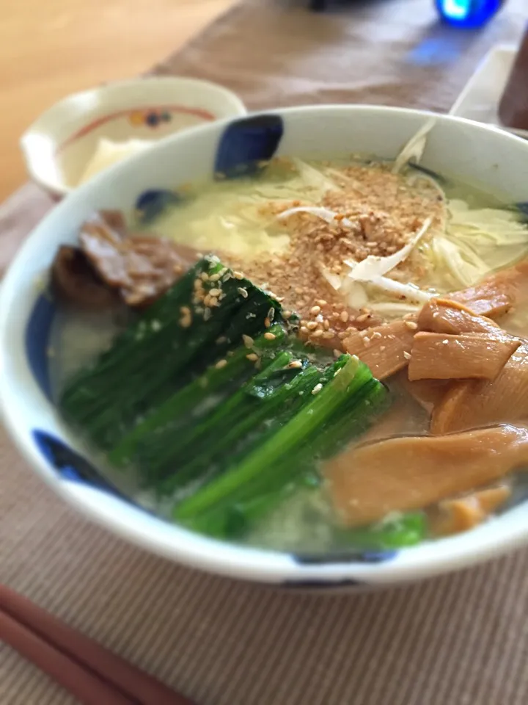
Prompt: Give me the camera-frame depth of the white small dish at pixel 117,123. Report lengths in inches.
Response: 19.1in.

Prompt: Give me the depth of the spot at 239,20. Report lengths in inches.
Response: 22.7in.

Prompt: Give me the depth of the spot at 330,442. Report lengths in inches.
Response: 12.5in.

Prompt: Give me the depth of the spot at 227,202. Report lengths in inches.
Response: 15.8in.

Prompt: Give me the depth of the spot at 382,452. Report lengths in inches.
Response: 12.2in.

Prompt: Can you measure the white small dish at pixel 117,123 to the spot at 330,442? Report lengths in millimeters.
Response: 241mm.

